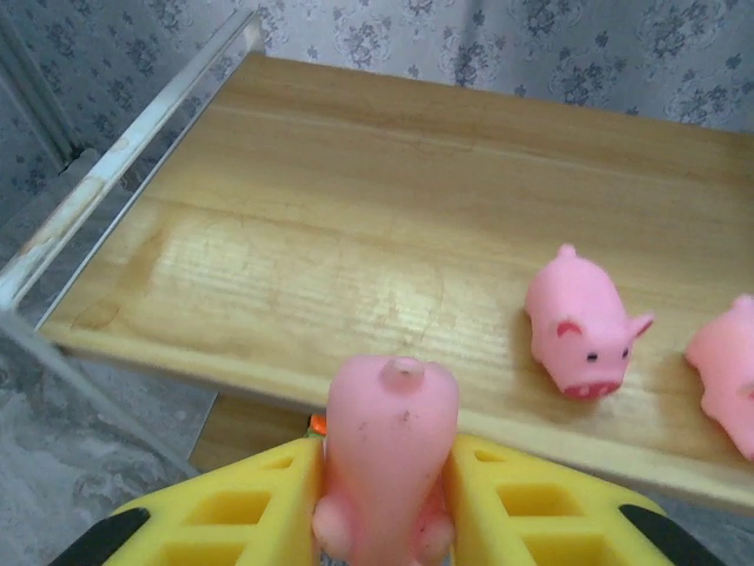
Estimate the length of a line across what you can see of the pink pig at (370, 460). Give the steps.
Real size ≈ 2.2 cm
Opposite edges: (324, 459), (443, 464)
Size in pixels = √((443 - 324)² + (464 - 459)²) = 119 px
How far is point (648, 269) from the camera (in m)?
0.188
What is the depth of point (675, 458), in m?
0.143
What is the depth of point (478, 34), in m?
0.455
